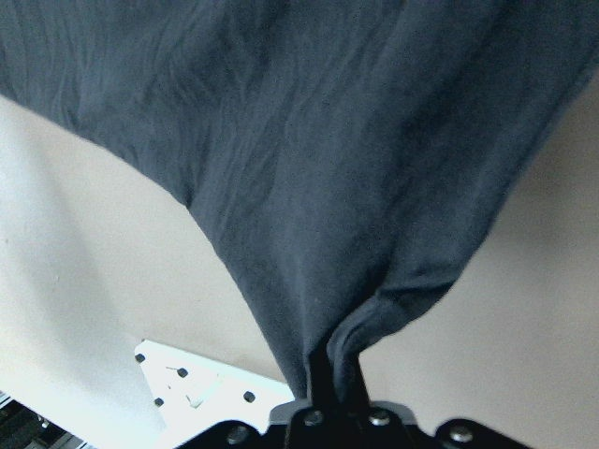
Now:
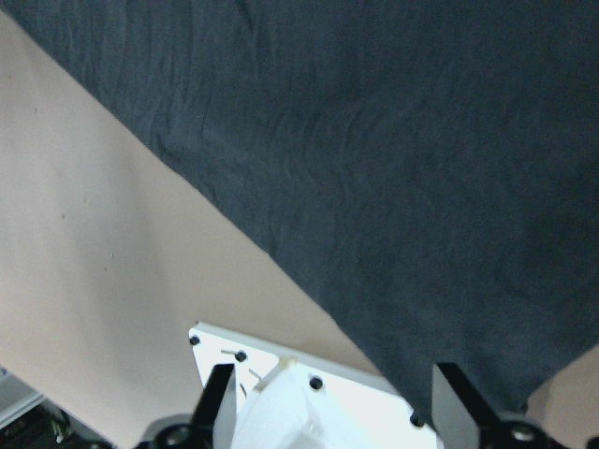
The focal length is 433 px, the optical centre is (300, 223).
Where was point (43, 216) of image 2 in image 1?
out of view
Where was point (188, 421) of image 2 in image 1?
on the gripper
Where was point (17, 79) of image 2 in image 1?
out of view
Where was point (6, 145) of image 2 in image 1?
out of view
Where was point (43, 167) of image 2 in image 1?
out of view
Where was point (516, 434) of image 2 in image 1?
on the gripper
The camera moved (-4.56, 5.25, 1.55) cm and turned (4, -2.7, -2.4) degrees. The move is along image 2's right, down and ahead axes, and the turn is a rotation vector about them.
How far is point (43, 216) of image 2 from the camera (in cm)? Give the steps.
In image 1: out of view, so can't triangulate
Depth by eye ≈ 55.2 cm
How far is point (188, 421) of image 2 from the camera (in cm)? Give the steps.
In image 1: it moves with the camera, so can't triangulate
Depth by eye ≈ 11.5 cm
